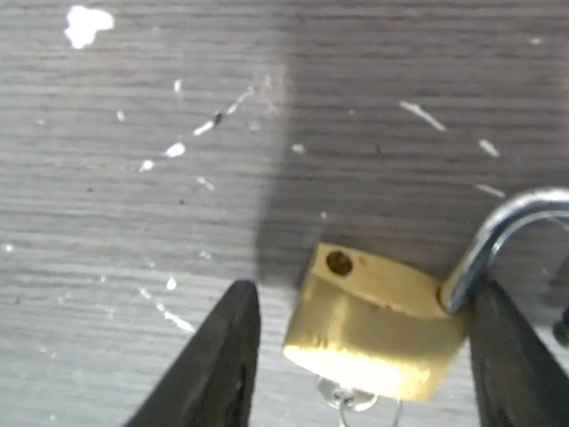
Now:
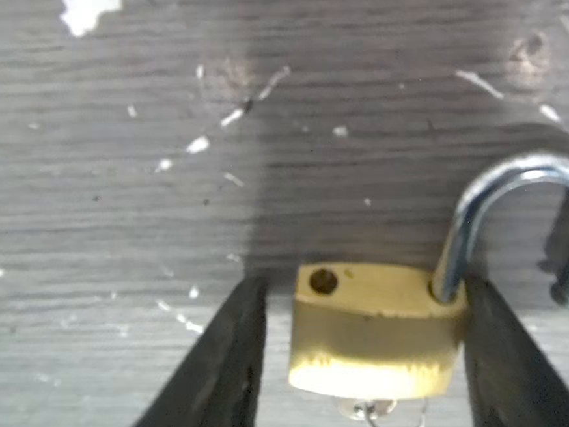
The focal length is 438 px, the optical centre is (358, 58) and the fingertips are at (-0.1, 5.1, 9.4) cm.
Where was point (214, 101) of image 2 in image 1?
[189, 112]
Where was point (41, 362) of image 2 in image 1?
[41, 334]
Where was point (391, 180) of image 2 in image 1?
[344, 197]
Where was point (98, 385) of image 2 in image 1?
[88, 362]
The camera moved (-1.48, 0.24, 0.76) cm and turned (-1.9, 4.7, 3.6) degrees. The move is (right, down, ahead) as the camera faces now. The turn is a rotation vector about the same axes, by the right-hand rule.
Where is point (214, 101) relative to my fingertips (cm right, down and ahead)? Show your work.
Same point in image 1: (189, 112)
Lens distortion: small
With the camera's turn undone = (189, 112) rotated by (1.9, -4.7, -3.6) degrees = (151, 111)
Shift in x = 151 - 214 = -63 px
Pixels from centre = 151 - 358 = -207 px
Depth = (focal length * move right - pixels from centre * move ahead) / shift = (438 * (-1.48) - (-207) * 0.76) / (-63) = (-648.24 - (-157.32)) / (-63) = -490.92 / (-63) = 7.8 cm
Right of the camera = (x - centre x) * depth / focal length = (214 - 358) * 7.8 / 438 = -2.6 cm
Down from the camera = (y - centre y) * depth / focal length = (101 - 58) * 7.8 / 438 = 0.8 cm
Offset = (right, down, depth) - fingertips = (-2.6, 0.8, 7.8) - (-0.1, 5.1, 9.4) = (-2.5, -4.3, -1.6) cm
Between the fingers? no
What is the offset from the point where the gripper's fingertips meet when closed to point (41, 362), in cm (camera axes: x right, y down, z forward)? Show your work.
Same point in image 1: (41, 334)
Lens distortion: small, but non-square pixels can throw off triangulation
Depth ≈ 11.1 cm
Right of the camera ≈ -8.1 cm
Down from the camera ≈ 7.2 cm
Offset = (right, down, depth) - fingertips = (-8.1, 7.2, 11.1) - (-0.1, 5.1, 9.4) = (-8.0, 2.1, 1.7) cm
Between the fingers? no
